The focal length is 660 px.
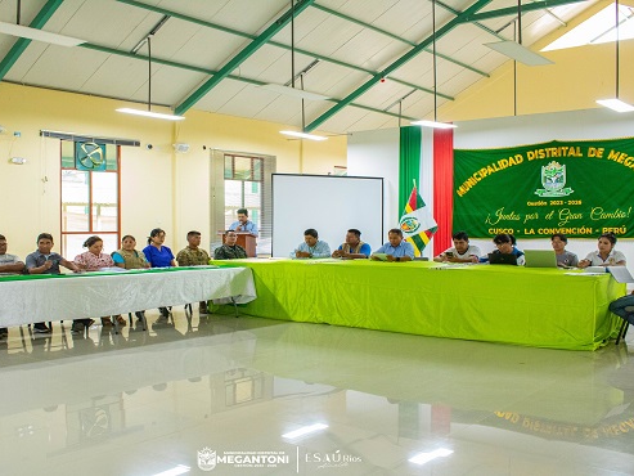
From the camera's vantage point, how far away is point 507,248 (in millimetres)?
6277

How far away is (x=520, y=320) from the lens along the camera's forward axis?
5574mm

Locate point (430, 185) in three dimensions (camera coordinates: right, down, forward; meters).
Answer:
(1.81, -0.83, 10.73)

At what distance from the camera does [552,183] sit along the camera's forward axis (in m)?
9.70

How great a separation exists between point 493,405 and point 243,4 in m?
6.50

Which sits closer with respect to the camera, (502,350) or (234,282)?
(502,350)

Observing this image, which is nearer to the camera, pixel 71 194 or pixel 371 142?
pixel 71 194

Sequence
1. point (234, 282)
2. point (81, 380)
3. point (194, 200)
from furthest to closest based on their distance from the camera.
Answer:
point (194, 200)
point (234, 282)
point (81, 380)

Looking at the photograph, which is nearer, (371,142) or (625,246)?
(625,246)

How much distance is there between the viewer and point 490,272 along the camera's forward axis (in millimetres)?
5675

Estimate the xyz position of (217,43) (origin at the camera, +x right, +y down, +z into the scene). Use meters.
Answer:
(-1.38, -2.72, 9.18)

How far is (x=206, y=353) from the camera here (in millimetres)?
5246

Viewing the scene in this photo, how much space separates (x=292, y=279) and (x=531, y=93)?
26.2 feet

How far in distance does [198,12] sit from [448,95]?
650 centimetres

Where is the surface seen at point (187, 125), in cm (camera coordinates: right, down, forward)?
(-214, -185, 1077)

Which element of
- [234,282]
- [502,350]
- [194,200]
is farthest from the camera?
[194,200]

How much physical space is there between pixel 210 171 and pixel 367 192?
2.74m

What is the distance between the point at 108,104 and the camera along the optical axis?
967 centimetres

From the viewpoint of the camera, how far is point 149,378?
435 cm

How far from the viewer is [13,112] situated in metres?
8.56

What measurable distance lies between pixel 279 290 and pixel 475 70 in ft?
25.3

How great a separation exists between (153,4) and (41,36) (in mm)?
2710

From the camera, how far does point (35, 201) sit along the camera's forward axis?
8.83m
